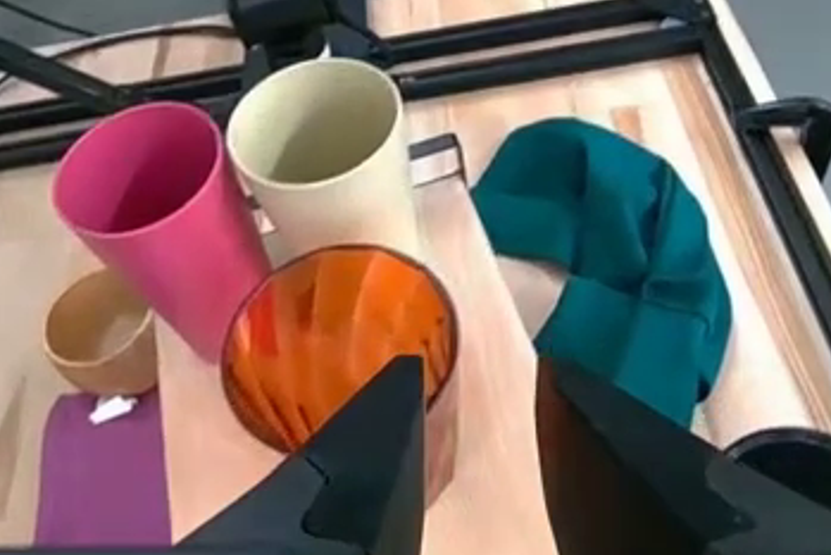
Question: teleop check: sideways distance from claw to the magenta cup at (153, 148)?
Answer: Left 13.6 cm.

Question: Does the TCP fall short of the magenta cup after 20 cm along its heading?
Answer: Yes.

